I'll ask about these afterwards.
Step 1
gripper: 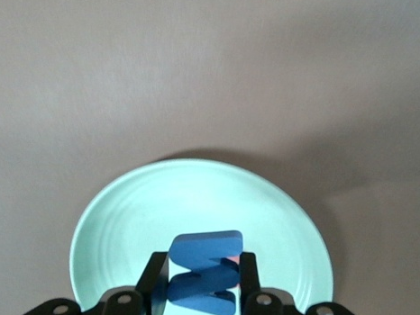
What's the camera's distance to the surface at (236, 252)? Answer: roughly 6.0in
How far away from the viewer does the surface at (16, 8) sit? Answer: roughly 10.0in
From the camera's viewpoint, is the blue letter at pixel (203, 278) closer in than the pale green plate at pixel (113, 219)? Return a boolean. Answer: true
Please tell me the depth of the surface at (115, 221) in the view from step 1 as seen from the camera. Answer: roughly 10.9in
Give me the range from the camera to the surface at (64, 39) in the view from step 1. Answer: roughly 10.1in
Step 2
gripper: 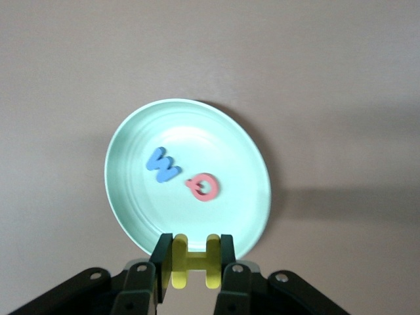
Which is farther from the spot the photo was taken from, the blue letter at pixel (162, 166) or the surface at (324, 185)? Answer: the blue letter at pixel (162, 166)
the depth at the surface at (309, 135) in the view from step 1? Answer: roughly 9.8in
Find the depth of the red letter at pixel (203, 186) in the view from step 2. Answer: roughly 11.6in
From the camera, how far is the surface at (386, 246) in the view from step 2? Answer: roughly 10.0in
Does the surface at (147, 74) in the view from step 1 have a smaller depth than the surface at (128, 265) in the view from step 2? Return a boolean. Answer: false
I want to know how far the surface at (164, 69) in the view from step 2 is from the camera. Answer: roughly 11.3in
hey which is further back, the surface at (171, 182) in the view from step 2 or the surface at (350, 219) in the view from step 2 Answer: the surface at (171, 182) in the view from step 2
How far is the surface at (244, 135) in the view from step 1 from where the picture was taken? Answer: roughly 10.1in
